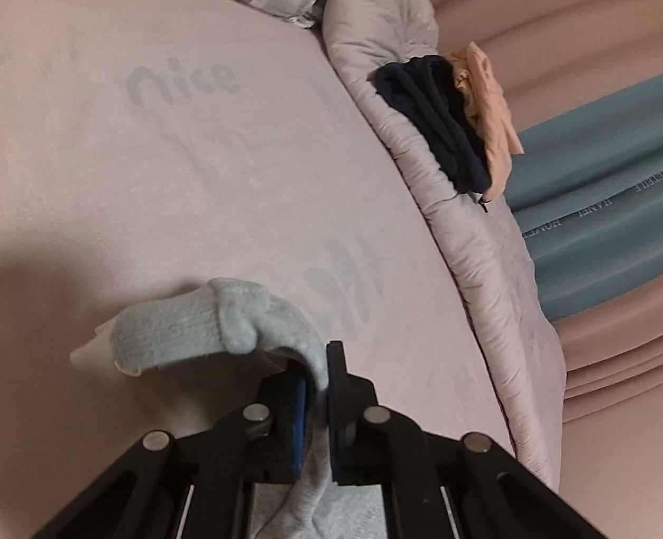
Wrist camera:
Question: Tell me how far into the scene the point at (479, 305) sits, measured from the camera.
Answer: 518 mm

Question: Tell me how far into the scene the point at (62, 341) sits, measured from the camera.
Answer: 114 mm

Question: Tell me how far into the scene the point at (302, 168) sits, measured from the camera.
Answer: 304 mm

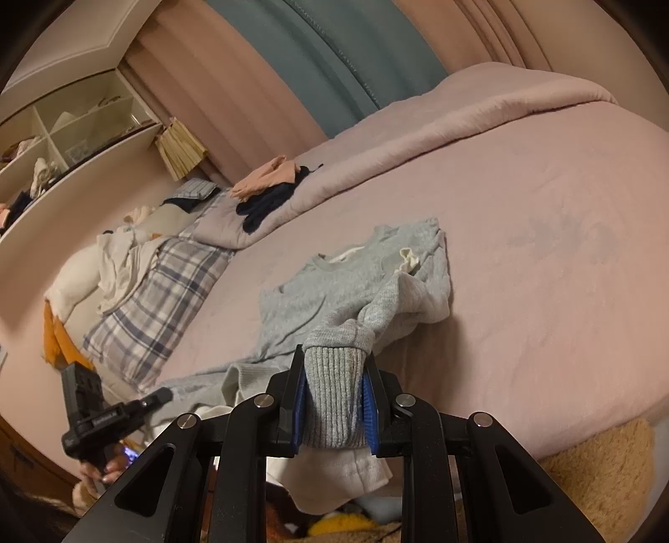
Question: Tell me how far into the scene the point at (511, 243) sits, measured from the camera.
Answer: 268 mm

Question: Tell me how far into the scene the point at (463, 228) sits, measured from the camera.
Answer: 343 mm

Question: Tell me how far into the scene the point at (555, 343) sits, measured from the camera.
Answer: 163 mm

